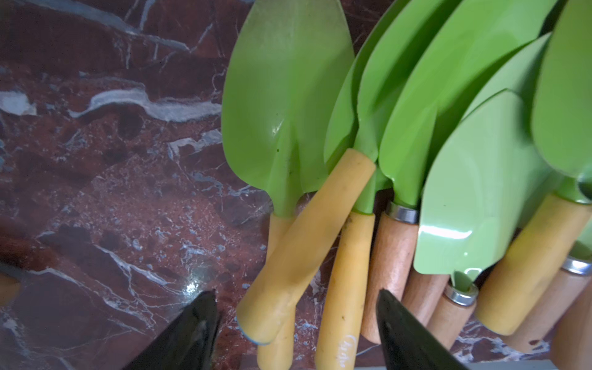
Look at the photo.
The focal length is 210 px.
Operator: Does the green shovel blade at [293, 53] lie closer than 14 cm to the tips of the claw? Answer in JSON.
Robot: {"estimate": true}
